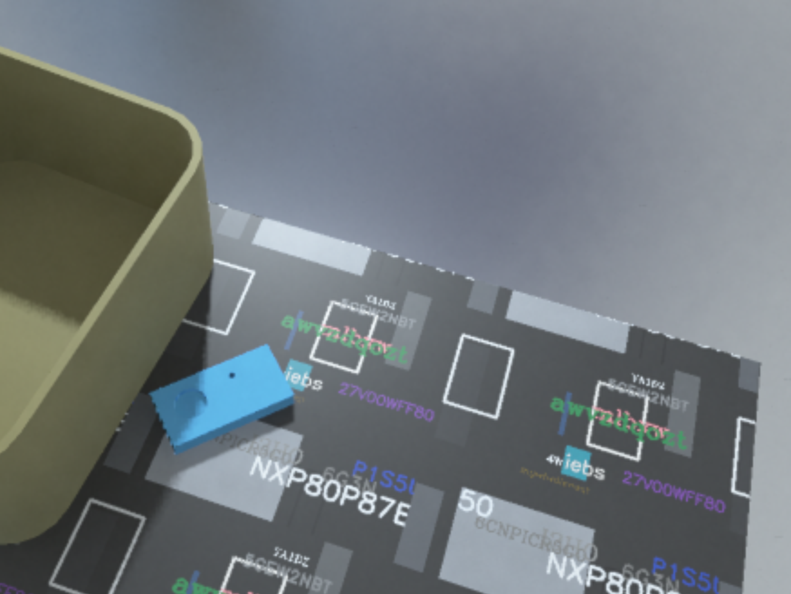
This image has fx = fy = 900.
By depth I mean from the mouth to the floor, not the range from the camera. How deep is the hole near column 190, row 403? 0.2 inches.
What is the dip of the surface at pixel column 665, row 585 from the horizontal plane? 0 degrees.
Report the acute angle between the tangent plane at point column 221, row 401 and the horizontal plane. 0 degrees.
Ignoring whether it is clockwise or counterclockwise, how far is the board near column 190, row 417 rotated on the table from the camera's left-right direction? 29 degrees.
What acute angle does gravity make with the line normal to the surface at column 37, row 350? 0 degrees.
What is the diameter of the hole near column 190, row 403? 0.9 inches.
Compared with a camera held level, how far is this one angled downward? 58 degrees.
